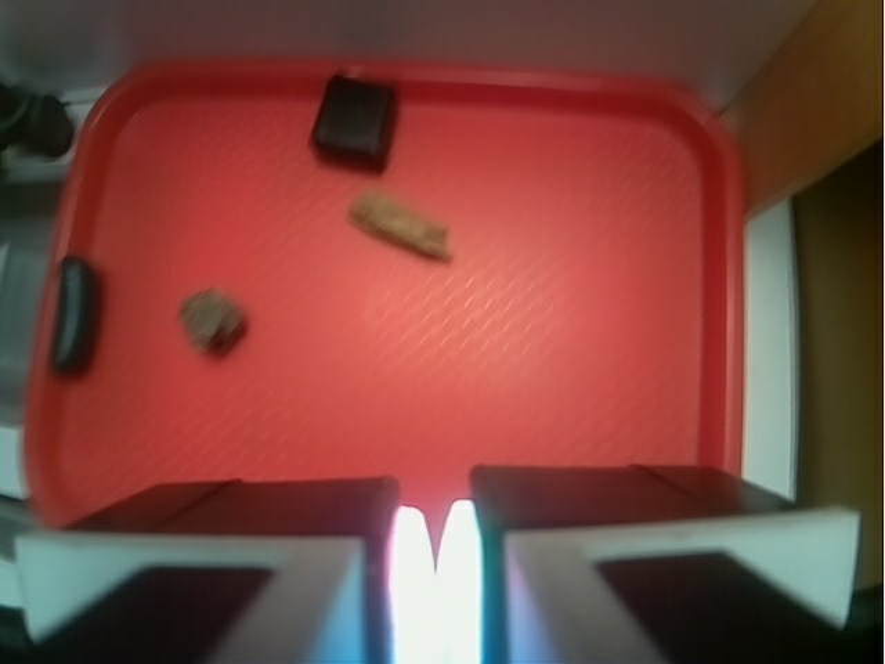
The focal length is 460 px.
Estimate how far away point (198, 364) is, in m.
0.27
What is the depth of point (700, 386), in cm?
25.5
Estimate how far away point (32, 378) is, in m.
0.27
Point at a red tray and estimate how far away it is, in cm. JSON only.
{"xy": [581, 347], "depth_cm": 26.1}
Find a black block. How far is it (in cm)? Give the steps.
Pixel: (356, 123)
Edges: (346, 163), (364, 80)
Span in the image = sqrt((364 - 346)^2 + (163 - 80)^2) = 85 px
Actual span ≈ 5.1 cm
Distance from the camera = focal length * actual span / span in the image = 460 * 5.1 / 85 = 27.6 cm
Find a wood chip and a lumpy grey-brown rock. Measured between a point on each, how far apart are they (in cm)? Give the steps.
Wood chip: at (398, 228), depth ≈ 26.9 cm
Lumpy grey-brown rock: at (212, 318), depth ≈ 24.9 cm
Offset across the image ≈ 11.5 cm
Depth offset = 26.9 - 24.9 = 2.0 cm
Straight-line distance = sqrt(offset across the image^2 + depth offset^2) = sqrt(11.5^2 + 2.0^2) = 11.7 cm
